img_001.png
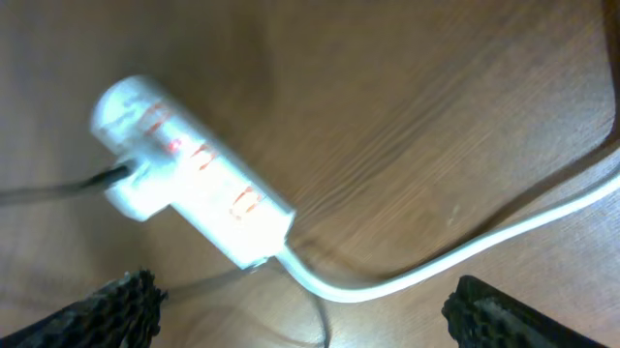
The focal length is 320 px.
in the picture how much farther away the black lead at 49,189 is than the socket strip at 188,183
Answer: 11.8 centimetres
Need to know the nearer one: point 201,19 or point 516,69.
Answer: point 516,69
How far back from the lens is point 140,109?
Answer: 27.1 centimetres
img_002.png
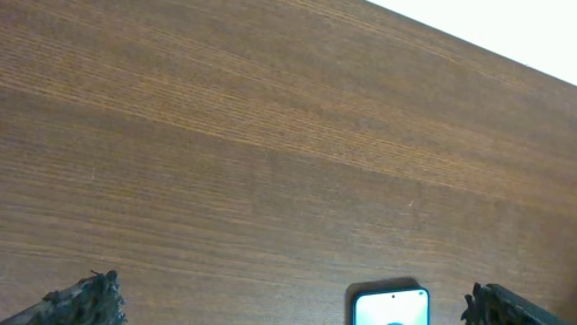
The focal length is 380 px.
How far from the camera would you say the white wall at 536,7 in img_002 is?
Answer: 35.0 centimetres
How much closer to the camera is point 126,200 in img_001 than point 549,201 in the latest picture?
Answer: 13.7 centimetres
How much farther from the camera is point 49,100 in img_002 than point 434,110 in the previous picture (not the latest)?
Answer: 3.9 centimetres
